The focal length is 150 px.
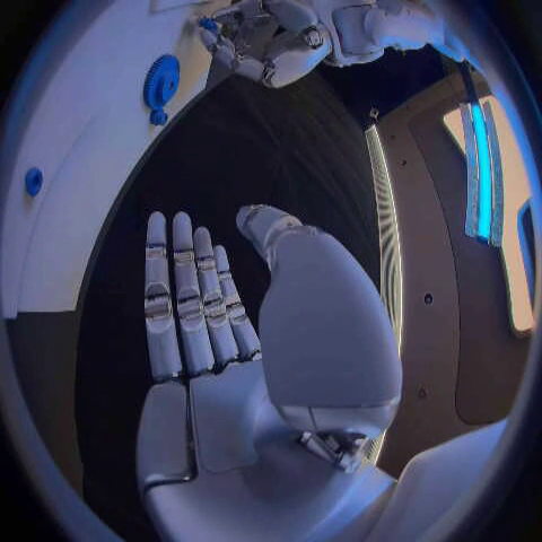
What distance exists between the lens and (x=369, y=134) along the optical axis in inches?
73.63

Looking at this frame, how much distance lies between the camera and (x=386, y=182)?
1.602m

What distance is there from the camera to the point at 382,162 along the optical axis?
1676mm

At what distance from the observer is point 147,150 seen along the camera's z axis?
0.544ft

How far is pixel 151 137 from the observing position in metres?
0.158

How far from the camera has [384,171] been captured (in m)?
1.639

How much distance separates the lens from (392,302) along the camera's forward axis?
4.012ft
